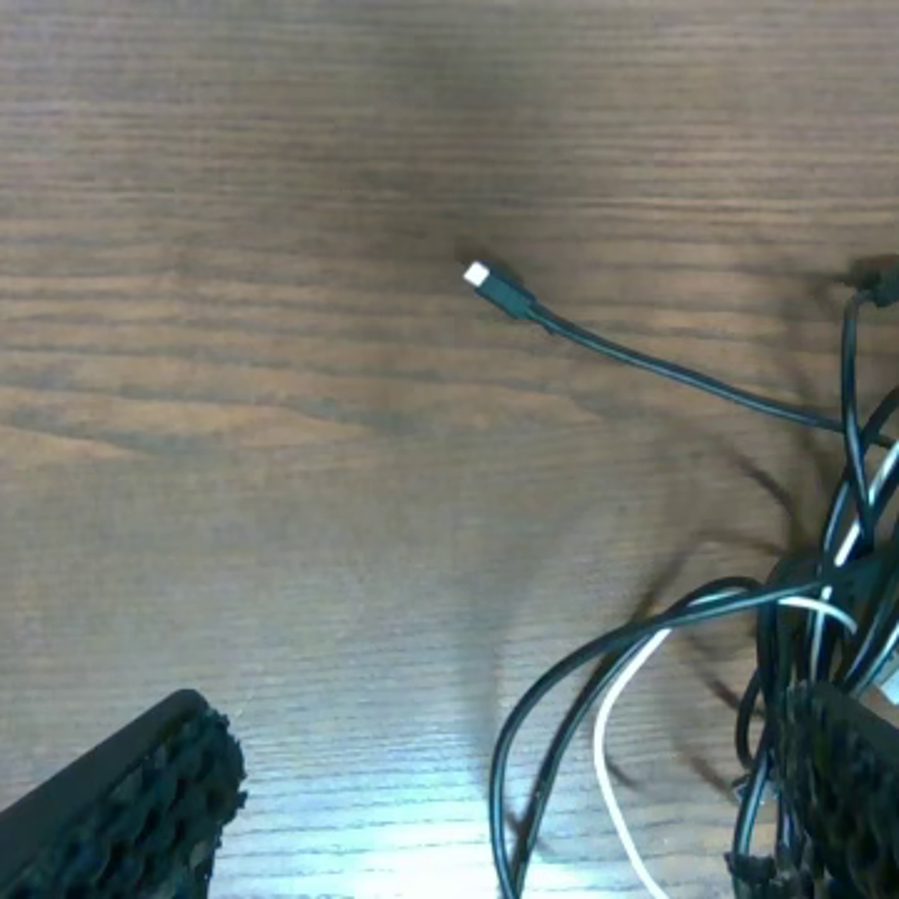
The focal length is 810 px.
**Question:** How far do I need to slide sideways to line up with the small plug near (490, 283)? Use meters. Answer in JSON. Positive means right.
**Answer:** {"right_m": -0.004}

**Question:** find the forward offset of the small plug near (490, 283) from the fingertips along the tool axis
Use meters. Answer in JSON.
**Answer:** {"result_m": 0.242}

